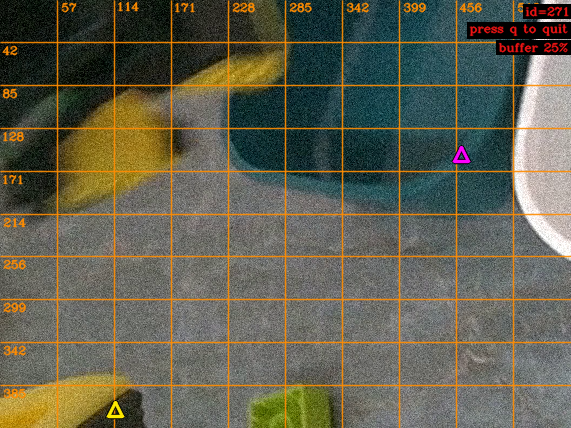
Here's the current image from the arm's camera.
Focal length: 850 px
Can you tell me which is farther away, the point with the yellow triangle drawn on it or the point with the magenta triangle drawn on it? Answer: The point with the magenta triangle drawn on it.
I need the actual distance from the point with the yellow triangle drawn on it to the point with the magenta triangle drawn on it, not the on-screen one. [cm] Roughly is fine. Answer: 25 centimetres.
